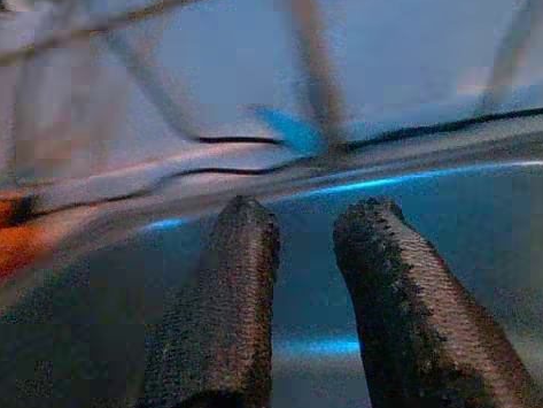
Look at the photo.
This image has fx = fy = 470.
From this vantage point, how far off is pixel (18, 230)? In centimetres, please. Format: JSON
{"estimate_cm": 43.1}
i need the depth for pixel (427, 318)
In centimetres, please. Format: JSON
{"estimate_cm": 6.4}
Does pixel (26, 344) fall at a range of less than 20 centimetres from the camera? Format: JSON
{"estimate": false}
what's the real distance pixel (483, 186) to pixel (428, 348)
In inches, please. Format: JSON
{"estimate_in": 13.1}
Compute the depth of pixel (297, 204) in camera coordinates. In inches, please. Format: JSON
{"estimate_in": 16.2}
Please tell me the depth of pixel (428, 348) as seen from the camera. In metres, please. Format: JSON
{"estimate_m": 0.062}
